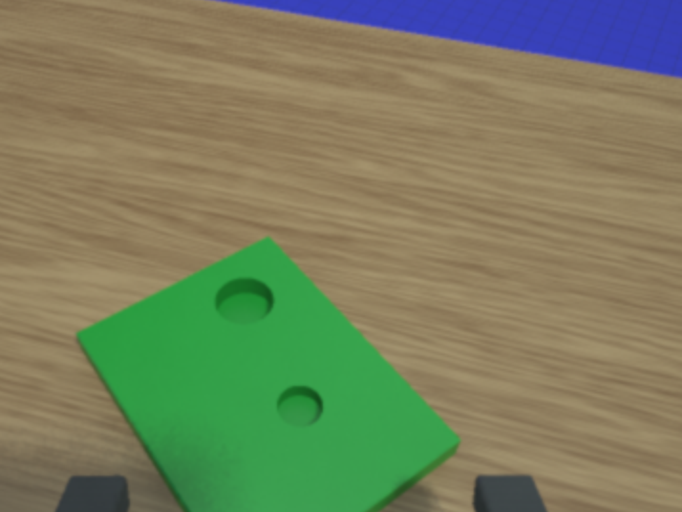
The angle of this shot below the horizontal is 48°.
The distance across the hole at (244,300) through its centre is 1.6 cm.
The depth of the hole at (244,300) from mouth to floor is 0.7 cm.
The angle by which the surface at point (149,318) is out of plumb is 90°.
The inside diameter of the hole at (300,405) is 1.2 cm.
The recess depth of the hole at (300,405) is 0.5 cm.
